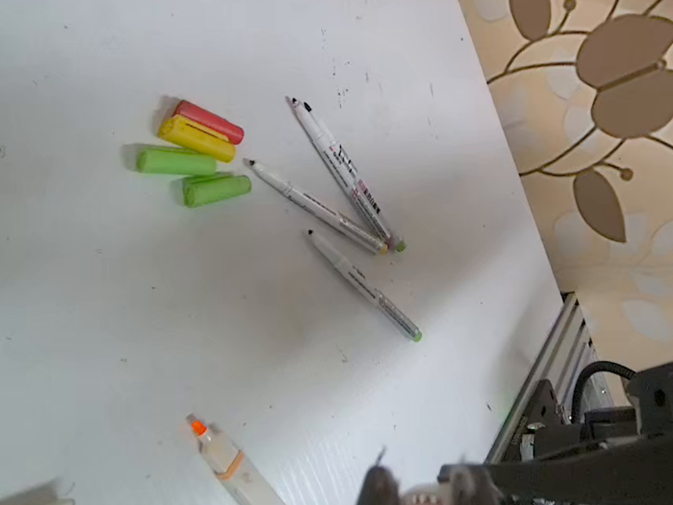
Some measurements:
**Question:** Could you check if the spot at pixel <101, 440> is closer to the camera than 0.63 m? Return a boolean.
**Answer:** true

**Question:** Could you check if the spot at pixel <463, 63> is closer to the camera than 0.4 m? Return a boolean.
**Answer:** false

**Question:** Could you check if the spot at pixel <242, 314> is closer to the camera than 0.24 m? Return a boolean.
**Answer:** false

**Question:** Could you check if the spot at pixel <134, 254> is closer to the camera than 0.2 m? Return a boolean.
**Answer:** false

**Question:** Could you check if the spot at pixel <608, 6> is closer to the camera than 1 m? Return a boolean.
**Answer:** true

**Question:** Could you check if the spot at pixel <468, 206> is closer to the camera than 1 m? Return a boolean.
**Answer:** true

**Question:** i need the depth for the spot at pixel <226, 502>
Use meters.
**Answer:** 0.288 m

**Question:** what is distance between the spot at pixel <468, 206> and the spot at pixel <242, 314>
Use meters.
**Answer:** 0.316 m

